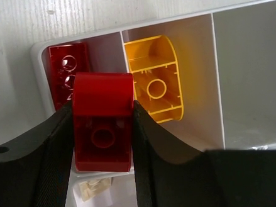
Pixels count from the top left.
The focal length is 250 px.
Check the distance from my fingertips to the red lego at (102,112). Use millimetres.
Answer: 23 millimeters
